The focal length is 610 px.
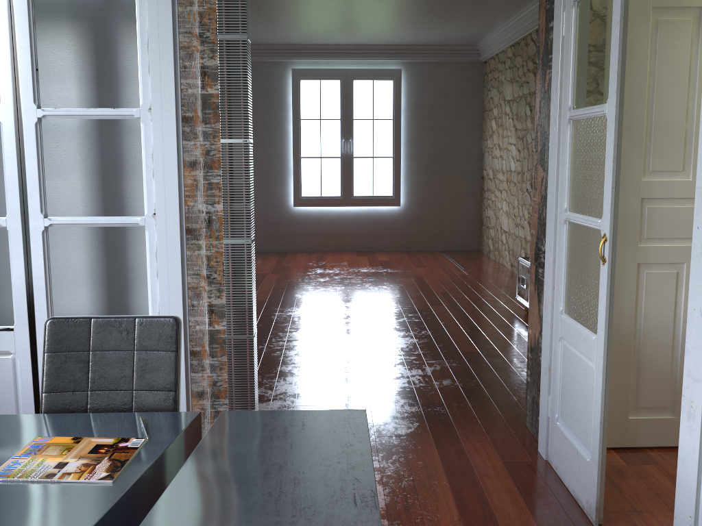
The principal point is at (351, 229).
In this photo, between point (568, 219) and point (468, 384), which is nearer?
point (568, 219)

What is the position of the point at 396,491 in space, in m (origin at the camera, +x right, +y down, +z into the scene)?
(0.20, 1.12, 2.60)

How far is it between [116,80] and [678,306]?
9.22ft

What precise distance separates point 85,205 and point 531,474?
237cm

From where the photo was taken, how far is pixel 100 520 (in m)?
1.29

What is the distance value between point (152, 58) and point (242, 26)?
1.23 ft

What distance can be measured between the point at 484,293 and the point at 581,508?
154 inches

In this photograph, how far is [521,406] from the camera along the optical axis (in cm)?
347

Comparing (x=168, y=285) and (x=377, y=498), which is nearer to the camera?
(x=377, y=498)

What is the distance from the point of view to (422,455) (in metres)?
2.91

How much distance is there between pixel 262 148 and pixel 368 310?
408 cm

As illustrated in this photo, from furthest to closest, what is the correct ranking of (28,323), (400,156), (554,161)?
(400,156) → (554,161) → (28,323)

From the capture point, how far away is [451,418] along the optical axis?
130 inches

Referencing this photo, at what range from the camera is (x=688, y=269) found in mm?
2855

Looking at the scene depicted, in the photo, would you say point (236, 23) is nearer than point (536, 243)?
Yes

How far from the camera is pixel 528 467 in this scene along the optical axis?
9.16 feet

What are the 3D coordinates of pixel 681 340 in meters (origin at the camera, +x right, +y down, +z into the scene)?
(1.58, 0.53, 2.90)

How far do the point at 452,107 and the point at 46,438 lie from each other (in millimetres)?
7997

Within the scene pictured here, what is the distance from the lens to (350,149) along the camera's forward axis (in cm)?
877

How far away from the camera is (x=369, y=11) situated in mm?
6647

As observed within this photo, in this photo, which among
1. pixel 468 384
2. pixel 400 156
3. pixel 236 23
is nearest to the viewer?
pixel 236 23

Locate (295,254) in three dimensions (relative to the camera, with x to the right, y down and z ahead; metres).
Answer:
(-0.81, 0.37, 8.85)

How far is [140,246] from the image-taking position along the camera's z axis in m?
2.82
